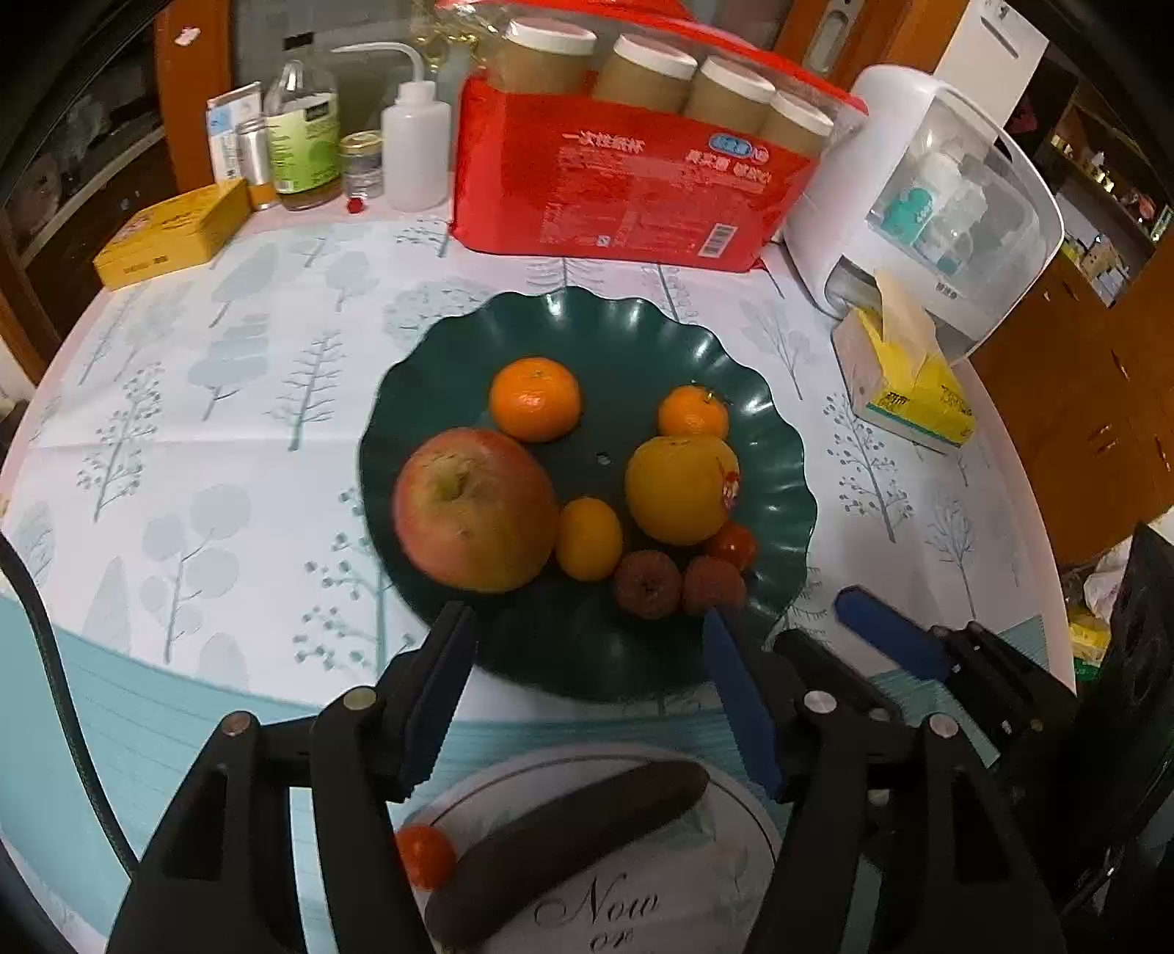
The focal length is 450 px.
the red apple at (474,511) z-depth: 6.1 in
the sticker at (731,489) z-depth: 7.7 in
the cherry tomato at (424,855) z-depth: 5.0 in
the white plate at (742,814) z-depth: 6.9 in
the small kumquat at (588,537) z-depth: 7.6 in
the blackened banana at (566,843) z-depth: 5.3 in
